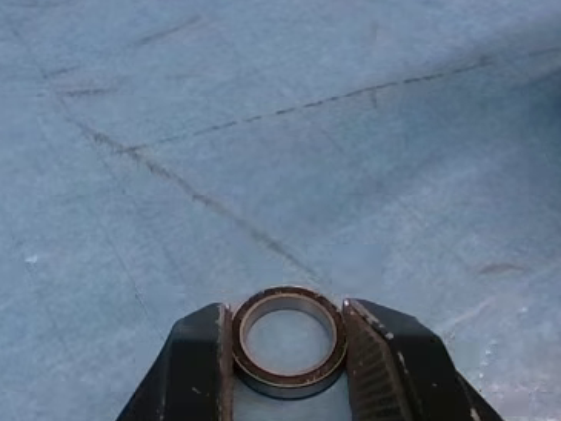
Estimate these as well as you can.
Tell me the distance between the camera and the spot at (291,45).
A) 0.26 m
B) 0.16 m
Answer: B)
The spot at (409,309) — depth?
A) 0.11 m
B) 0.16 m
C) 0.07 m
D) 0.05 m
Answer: A)
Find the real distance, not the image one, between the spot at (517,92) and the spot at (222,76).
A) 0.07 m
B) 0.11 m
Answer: A)
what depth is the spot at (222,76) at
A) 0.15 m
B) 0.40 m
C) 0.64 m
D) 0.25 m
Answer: A)
